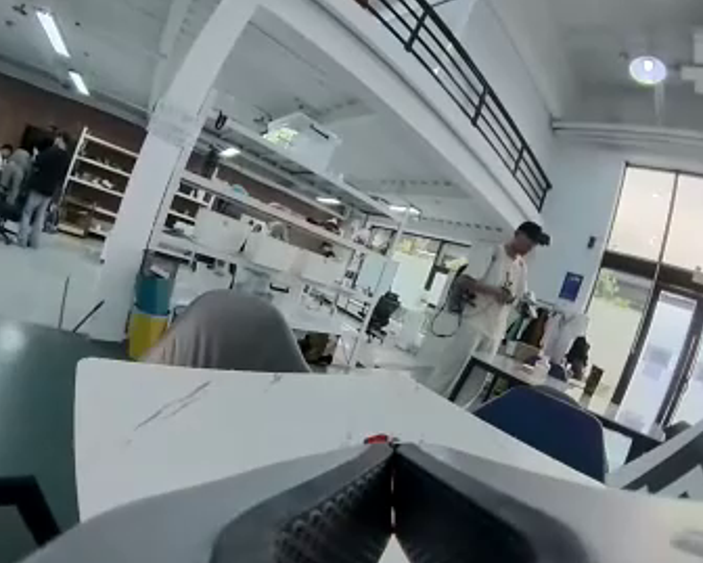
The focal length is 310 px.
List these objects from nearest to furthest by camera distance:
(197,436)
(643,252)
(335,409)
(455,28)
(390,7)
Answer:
(197,436) < (335,409) < (390,7) < (455,28) < (643,252)

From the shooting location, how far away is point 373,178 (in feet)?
17.599

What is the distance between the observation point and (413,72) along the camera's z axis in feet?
7.813

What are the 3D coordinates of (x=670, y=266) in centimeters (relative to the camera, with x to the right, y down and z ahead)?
(483.2, -27.8, 340.8)

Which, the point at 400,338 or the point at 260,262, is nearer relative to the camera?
the point at 260,262

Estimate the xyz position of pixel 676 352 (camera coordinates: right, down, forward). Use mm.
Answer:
(4720, 1028, 3135)

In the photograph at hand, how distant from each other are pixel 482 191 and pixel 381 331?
3.637 metres

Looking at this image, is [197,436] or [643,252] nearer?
[197,436]

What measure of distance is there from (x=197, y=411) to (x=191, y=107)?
1.962 m

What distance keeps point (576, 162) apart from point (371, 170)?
3.680 metres

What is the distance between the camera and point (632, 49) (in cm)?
304.4

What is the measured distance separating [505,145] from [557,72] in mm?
2036

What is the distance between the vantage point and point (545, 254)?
4.721 m

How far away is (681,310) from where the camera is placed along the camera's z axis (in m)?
3.205

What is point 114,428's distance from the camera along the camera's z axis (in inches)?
10.39

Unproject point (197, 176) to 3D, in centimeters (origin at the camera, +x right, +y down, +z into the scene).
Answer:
(-98.8, -66.4, 192.0)

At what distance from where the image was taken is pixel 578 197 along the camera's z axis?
449.1 centimetres

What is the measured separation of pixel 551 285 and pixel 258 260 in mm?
4555

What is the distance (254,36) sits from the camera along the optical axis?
2.461m

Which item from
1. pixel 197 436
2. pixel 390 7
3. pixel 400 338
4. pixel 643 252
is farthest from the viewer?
pixel 400 338

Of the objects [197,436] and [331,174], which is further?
[331,174]

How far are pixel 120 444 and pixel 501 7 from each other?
5.086 m

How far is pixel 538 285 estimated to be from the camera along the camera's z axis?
15.399 ft
